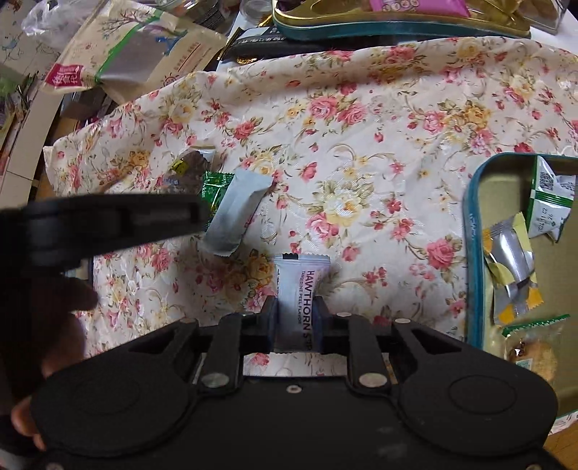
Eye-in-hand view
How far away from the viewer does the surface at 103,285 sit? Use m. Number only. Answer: 0.284
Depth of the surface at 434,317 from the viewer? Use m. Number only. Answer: 0.172
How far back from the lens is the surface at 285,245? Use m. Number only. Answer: 0.221
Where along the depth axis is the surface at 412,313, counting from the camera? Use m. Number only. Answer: 0.179
